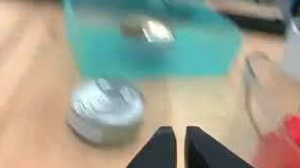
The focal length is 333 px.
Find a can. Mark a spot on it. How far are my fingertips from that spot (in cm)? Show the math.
Where the fingertips would meet: pixel (178, 141), depth ~ 10.9 cm
Can: pixel (106, 111), depth ~ 35.1 cm
Ahead = object depth - fingertip depth = 35.1 - 10.9 = 24.2 cm
Right of the fingertips ~ -5.2 cm
Down from the fingertips ~ 0.9 cm
Total distance = sqrt(ahead**2 + right**2 + down**2) = sqrt(24.2**2 + (-5.2)**2 + 0.9**2) = 24.8 cm
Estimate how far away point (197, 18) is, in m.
0.647
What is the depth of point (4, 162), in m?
0.313
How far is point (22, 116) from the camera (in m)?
0.371
